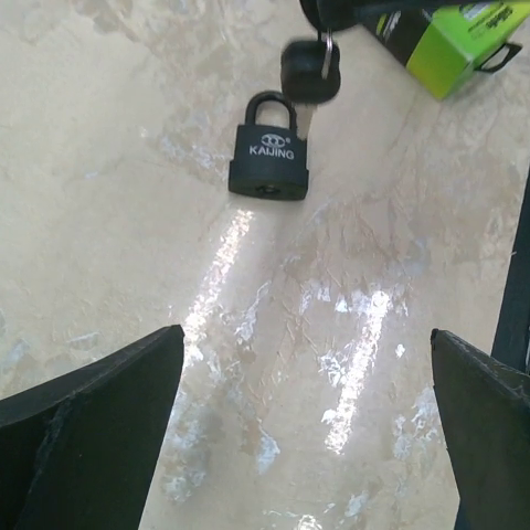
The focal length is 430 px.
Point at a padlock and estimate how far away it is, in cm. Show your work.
Location: (269, 162)
Endpoints: (235, 141), (306, 148)
Size in pixels = √((306 − 235)² + (148 − 141)²) = 71 px
True size ≈ 5.1 cm
Depth = focal length × true size ÷ size in pixels = 430 × 5.1 ÷ 71 = 30.9 cm
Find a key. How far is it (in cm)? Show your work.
Location: (311, 80)
Endpoints: (282, 88), (339, 85)
Size in pixels = √((339 − 282)² + (88 − 85)²) = 57 px
True size ≈ 2.7 cm
Depth = focal length × true size ÷ size in pixels = 430 × 2.7 ÷ 57 = 20.4 cm
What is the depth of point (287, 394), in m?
0.294
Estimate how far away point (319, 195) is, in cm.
33.6
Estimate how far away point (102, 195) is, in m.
0.302
